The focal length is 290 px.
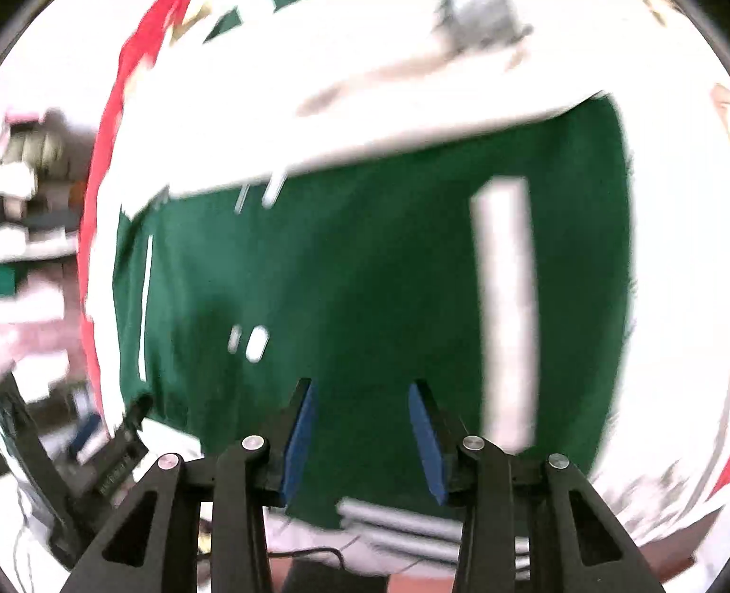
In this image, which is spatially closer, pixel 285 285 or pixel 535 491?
pixel 535 491

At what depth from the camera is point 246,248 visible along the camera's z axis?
7.42 inches

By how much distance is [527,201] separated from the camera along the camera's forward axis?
0.129m

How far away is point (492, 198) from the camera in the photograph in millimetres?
137

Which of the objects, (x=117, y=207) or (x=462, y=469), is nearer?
(x=462, y=469)

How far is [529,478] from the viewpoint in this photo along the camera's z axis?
0.063 metres

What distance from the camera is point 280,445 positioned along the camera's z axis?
7.9cm

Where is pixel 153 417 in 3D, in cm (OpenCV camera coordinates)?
(-21.1, 11.8, 21.8)

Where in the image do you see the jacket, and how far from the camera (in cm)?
[364, 284], 15.8 cm

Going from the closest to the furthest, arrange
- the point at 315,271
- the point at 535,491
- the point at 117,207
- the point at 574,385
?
1. the point at 535,491
2. the point at 574,385
3. the point at 315,271
4. the point at 117,207

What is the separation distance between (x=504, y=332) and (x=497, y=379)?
0.081 feet

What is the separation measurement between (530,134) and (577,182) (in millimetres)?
38

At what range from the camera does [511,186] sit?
13.2 cm

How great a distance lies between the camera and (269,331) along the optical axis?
0.180 meters

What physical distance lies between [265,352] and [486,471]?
154 mm

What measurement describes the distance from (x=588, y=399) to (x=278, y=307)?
19.0 centimetres

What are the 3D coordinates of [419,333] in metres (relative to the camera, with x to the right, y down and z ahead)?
(0.028, 0.019, 0.150)

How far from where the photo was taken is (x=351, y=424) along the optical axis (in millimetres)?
159
